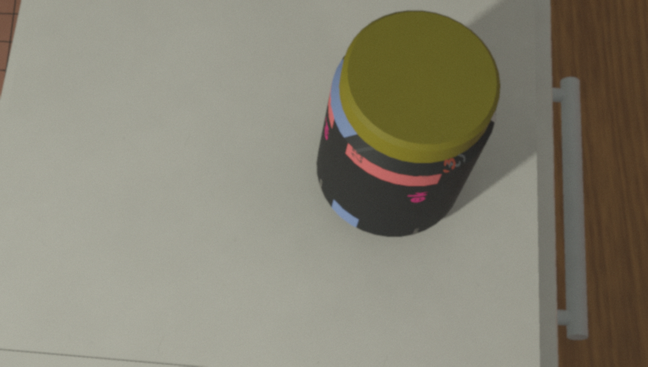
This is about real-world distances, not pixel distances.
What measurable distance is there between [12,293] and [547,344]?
0.800ft

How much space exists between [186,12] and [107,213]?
11.4cm

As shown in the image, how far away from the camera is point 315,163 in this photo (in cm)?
51.0

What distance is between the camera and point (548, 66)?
556 millimetres

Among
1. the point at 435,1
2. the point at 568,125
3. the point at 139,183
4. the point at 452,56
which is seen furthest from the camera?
the point at 568,125

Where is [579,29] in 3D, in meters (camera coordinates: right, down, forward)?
(0.428, -0.258, 1.792)

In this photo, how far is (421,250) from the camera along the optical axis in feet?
1.632

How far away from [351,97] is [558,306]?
1242 millimetres

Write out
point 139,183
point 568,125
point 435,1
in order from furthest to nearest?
1. point 568,125
2. point 435,1
3. point 139,183

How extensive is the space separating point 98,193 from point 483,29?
0.692 feet

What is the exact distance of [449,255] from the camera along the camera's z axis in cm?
49.8

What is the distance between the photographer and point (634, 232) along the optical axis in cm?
165.3

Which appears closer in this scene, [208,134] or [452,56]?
[452,56]

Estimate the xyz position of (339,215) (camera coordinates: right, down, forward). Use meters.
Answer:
(0.007, 0.015, 0.494)

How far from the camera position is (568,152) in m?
0.606

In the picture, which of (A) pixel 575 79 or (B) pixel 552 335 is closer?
(B) pixel 552 335

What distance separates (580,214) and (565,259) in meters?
0.027

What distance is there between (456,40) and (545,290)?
141 mm

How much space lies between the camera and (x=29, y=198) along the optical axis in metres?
0.490

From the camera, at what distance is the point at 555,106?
172.9 centimetres

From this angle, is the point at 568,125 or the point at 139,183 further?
the point at 568,125

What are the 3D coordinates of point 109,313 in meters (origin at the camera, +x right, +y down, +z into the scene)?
(-0.095, 0.058, 0.472)

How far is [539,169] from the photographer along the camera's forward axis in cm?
53.2
